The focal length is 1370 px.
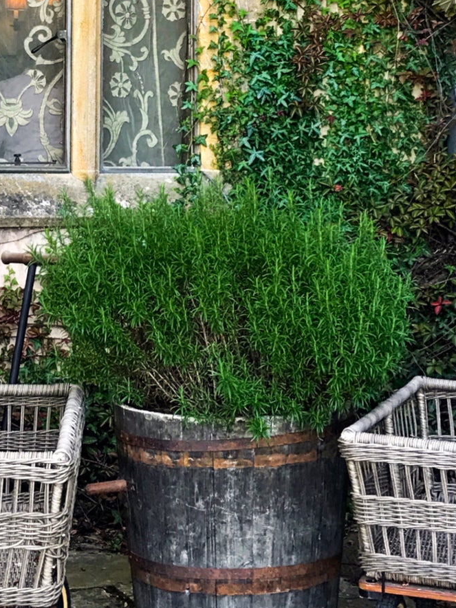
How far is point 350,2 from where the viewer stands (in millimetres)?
5828

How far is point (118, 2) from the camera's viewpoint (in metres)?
5.77

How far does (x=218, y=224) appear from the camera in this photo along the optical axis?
403 centimetres

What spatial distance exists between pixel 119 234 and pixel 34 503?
0.84m

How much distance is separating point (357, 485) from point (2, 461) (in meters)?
0.96

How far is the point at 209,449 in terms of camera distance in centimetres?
400

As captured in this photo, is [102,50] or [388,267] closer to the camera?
[388,267]

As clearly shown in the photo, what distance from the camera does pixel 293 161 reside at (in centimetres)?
581

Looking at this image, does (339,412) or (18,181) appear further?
(18,181)

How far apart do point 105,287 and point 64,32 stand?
204 centimetres

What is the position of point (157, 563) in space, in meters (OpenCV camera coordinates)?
(-0.21, 0.77, 4.13)

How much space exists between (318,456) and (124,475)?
602 millimetres

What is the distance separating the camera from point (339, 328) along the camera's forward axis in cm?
386

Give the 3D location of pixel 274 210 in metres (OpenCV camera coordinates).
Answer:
(0.14, -0.29, 4.24)

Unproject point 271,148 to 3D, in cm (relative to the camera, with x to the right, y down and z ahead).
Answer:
(18, -66, 577)

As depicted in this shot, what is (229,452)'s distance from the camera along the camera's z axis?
13.1 ft

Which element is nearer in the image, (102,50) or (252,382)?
(252,382)

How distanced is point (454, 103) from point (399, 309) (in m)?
2.04

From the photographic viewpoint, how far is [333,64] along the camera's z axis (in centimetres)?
582

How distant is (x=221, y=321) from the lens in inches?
153

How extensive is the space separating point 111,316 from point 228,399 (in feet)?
1.36
